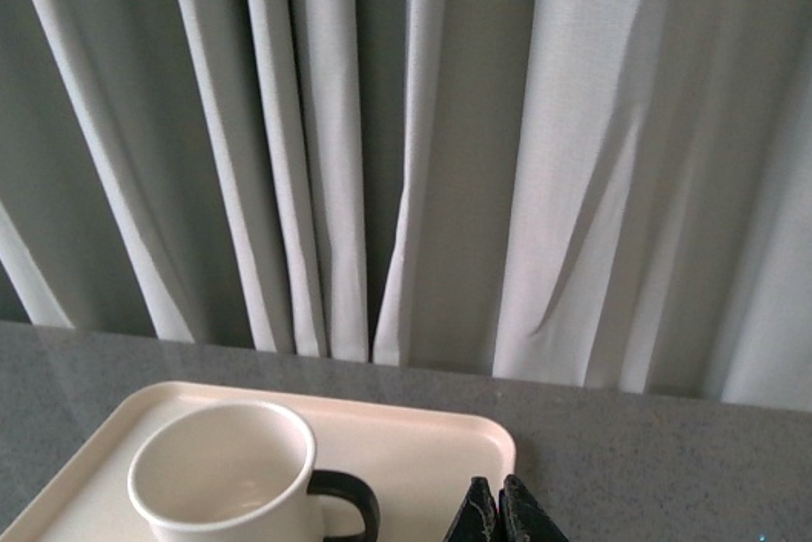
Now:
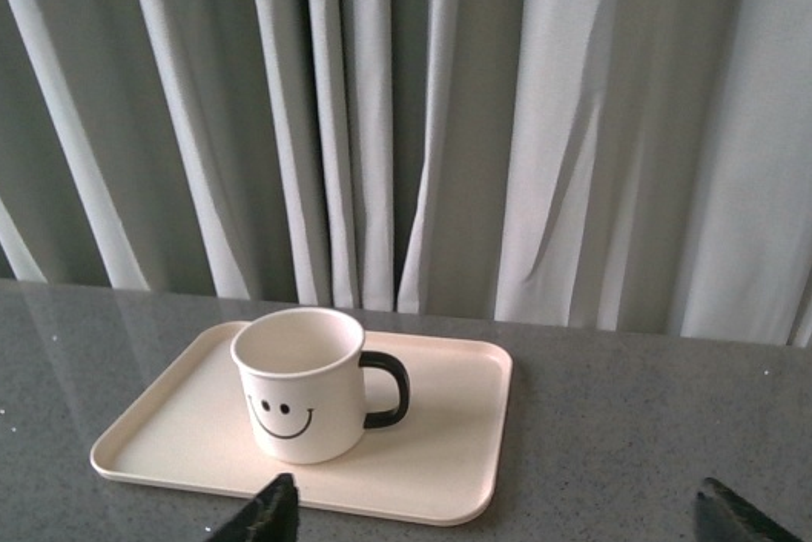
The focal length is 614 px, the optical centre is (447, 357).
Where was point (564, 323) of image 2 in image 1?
[579, 382]
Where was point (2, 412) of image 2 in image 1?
out of view
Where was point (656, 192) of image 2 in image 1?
[704, 230]
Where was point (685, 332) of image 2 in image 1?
[729, 395]
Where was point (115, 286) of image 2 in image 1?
[33, 321]
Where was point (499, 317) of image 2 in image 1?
[499, 373]
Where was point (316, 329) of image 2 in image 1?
[254, 432]
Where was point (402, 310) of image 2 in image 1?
[380, 362]
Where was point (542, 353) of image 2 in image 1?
[553, 429]
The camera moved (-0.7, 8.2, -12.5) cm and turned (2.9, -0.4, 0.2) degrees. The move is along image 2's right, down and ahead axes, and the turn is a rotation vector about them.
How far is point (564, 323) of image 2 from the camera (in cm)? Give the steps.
Same point in image 1: (579, 382)
Lens distortion: small
Without the rotation = (579, 382) rotated by (-2.9, 0.4, -0.2) degrees = (584, 413)
Disparity in y = 413 - 323 = 90 px
Pixels from centre = 413 - 357 = 56 px
Depth = (focal length * move down - pixels from centre * move ahead) / disparity = (614 * 8.2 - 56 * (-12.5)) / 90 = (5034.8 - (-700)) / 90 = 5734.8 / 90 = 63.7 cm
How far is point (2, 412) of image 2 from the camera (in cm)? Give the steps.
Same point in image 1: out of view, so can't triangulate
Depth by eye: about 51.7 cm
